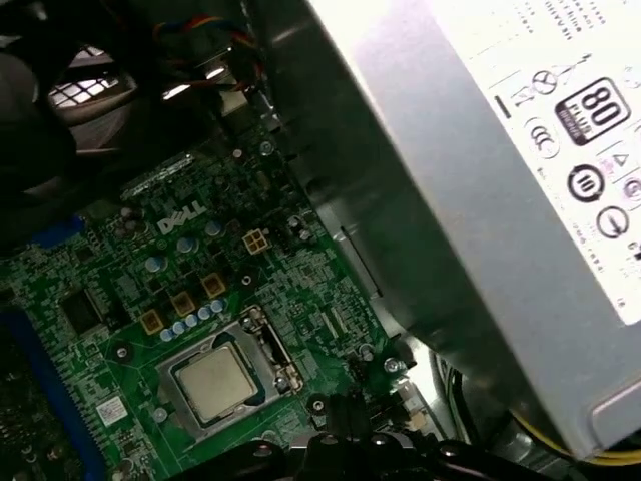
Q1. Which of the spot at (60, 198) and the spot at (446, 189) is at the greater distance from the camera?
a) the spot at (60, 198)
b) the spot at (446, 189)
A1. a

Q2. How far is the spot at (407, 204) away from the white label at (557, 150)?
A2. 0.03 m

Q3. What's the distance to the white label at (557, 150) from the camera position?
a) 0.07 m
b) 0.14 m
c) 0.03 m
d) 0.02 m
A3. a

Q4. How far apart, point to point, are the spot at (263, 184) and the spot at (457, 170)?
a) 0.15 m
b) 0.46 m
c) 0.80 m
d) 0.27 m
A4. a

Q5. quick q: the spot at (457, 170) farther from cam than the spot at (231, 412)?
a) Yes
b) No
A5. b

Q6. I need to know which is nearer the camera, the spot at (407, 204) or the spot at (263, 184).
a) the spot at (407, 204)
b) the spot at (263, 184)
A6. a

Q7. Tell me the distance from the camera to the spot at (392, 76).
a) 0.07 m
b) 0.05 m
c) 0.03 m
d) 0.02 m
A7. a

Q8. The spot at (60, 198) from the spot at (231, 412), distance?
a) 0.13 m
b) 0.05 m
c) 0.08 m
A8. a

